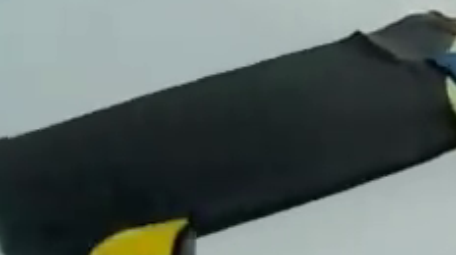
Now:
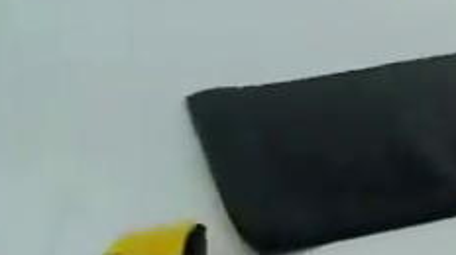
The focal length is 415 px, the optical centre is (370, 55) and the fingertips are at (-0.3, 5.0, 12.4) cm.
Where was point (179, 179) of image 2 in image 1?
out of view
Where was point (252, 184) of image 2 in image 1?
[28, 227]
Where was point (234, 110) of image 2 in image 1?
[9, 161]
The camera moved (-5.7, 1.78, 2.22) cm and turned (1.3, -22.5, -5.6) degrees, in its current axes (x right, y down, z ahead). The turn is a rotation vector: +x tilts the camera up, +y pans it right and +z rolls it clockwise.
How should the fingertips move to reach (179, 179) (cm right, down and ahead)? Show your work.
Match in image 1: out of view, so can't triangulate
Depth ≈ 15.0 cm
Right of the camera ≈ -7.7 cm
Down from the camera ≈ 5.0 cm
From the fingertips = (right, down, depth) − fingertips = (-7.7, 5.0, 15.0) − (-0.3, 5.0, 12.4) = (-7.4, 0.0, 2.6) cm
Would closing now pinch that exact spot? no
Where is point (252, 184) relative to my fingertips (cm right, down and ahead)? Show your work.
Match in image 1: (28, 227)
Lens distortion: too large to triangulate
Depth ≈ 15.4 cm
Right of the camera ≈ -4.7 cm
Down from the camera ≈ 5.1 cm
From the fingertips = (right, down, depth) − fingertips = (-4.7, 5.1, 15.4) − (-0.3, 5.0, 12.4) = (-4.4, 0.1, 3.0) cm
Would closing now pinch that exact spot? no
